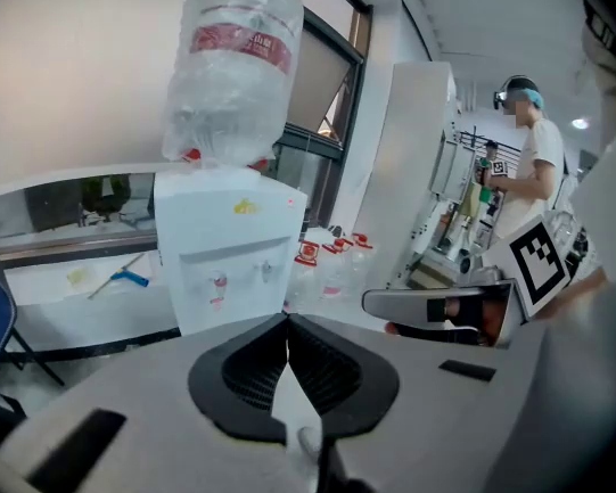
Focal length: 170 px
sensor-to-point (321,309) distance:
1154 mm
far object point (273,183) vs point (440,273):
point (440,273)
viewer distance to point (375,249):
1201 mm
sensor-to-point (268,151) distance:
370 mm
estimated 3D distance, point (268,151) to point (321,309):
1041 mm
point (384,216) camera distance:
1193 mm
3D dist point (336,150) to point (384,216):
620 mm
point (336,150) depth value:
1221 mm
